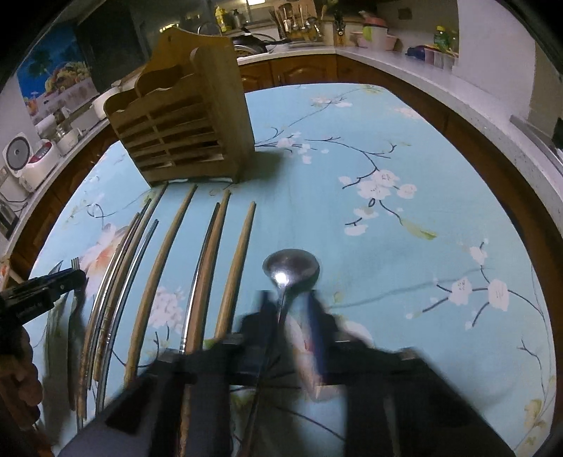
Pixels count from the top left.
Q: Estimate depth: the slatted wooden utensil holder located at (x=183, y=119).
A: 16 cm
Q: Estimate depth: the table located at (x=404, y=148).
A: 21 cm
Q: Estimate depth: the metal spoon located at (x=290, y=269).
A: 13 cm
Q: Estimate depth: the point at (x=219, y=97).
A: 15 cm
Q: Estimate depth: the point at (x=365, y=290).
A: 12 cm
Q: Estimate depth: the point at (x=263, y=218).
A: 17 cm
